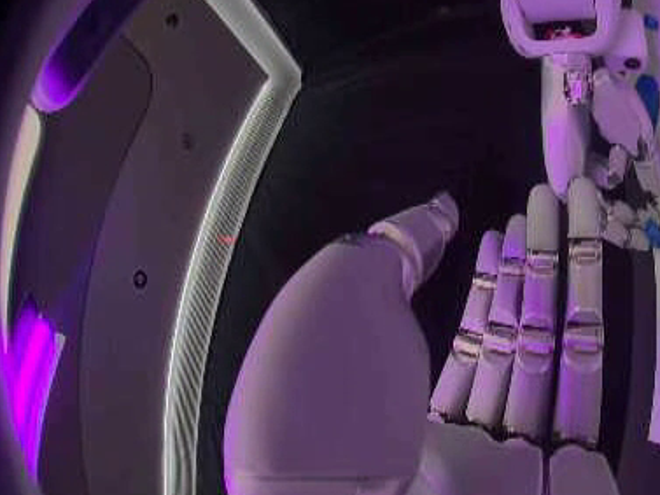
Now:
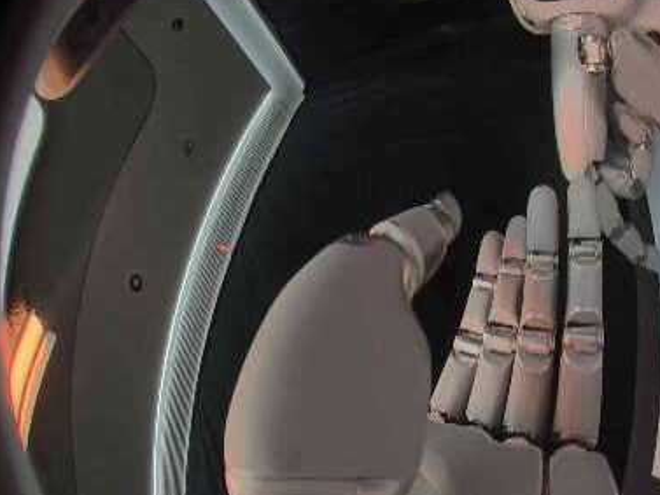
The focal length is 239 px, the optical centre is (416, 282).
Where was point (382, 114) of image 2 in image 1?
[382, 100]
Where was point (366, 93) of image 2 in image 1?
[365, 79]
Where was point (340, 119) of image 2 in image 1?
[339, 106]
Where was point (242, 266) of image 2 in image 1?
[245, 256]
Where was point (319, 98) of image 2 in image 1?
[317, 85]
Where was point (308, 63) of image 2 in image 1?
[306, 50]
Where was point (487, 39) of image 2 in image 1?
[486, 22]
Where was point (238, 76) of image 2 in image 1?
[235, 66]
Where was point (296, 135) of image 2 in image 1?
[295, 123]
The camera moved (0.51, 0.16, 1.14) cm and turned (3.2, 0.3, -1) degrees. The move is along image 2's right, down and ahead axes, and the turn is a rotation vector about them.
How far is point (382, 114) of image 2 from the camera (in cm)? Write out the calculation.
Match in image 1: (382, 100)
Lens distortion: too large to triangulate
Depth by eye ≈ 91.7 cm
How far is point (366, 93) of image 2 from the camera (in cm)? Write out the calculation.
Match in image 1: (365, 79)
Lens distortion: too large to triangulate
Depth by eye ≈ 103.0 cm
